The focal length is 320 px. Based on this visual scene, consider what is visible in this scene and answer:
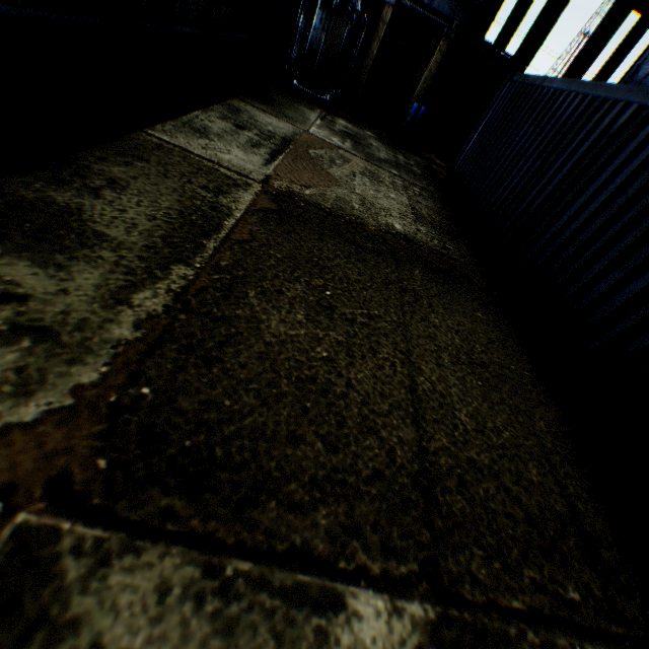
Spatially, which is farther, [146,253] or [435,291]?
[435,291]

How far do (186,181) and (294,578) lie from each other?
4251 mm

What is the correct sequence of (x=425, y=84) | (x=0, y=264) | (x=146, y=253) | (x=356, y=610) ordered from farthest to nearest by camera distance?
(x=425, y=84) → (x=146, y=253) → (x=0, y=264) → (x=356, y=610)

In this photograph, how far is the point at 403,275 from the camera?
4.55 metres

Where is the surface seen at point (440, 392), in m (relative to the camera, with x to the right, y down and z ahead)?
(1.10, 0.65, 3.08)

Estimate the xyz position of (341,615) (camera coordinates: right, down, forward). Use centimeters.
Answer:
(8, 144, 161)

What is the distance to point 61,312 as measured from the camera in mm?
2174

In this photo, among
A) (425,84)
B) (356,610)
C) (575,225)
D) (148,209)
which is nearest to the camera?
(356,610)

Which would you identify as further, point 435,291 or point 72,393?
point 435,291

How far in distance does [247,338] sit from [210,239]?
1378mm

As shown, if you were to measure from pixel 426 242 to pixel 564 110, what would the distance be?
11.2 ft

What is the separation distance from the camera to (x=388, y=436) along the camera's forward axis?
8.16ft

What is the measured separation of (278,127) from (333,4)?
6.34m

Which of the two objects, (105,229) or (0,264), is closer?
(0,264)

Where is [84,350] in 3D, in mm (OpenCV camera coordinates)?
(-1517, 164, 2053)

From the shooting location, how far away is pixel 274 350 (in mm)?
2658

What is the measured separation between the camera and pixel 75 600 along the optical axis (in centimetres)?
131

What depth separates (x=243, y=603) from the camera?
59.0 inches

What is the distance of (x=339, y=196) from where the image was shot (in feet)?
19.1

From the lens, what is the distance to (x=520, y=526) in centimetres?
237

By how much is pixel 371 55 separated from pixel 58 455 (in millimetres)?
13865

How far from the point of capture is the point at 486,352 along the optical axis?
12.9ft

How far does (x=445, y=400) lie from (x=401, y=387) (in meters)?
0.48
